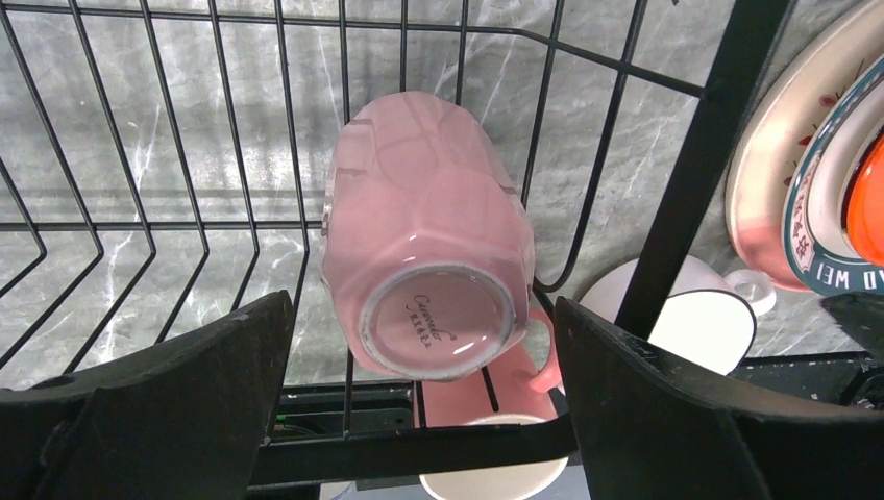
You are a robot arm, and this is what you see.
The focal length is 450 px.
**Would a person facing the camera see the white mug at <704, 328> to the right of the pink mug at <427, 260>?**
no

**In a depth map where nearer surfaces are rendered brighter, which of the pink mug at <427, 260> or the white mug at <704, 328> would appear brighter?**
the pink mug

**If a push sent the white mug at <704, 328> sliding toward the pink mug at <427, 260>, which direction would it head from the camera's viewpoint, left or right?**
left

